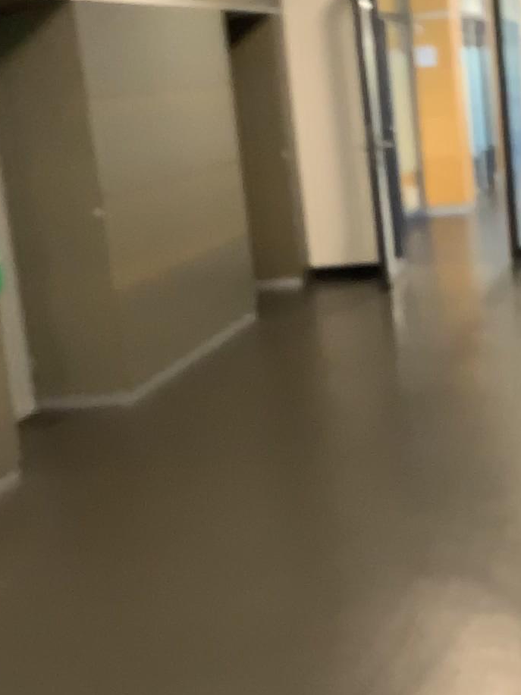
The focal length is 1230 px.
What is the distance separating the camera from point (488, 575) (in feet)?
12.2

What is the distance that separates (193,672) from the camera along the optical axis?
340 centimetres

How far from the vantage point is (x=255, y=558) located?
413 centimetres

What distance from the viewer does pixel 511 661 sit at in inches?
126

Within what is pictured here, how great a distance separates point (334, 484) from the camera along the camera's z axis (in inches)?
186

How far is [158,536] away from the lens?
4.45m

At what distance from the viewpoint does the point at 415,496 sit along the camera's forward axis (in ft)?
14.7
